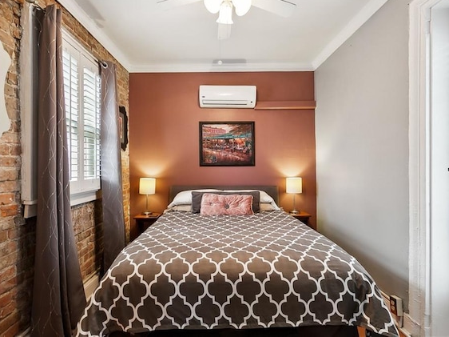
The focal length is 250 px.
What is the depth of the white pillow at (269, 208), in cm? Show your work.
Opposite edges: (260, 210), (280, 208)
Real size ≈ 25.2 cm
Size in pixels = √((280 − 260)² + (210 − 208)²) = 20 px
Distance = focal length × real size / size in pixels = 250 × 25.2 / 20 = 315.0 cm
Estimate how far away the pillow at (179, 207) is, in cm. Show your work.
Opposite edges: (165, 209), (192, 209)
Real size ≈ 34.7 cm
Size in pixels = 192 − 165 = 27 px
Distance = focal length × real size / size in pixels = 250 × 34.7 / 27 = 321.3 cm
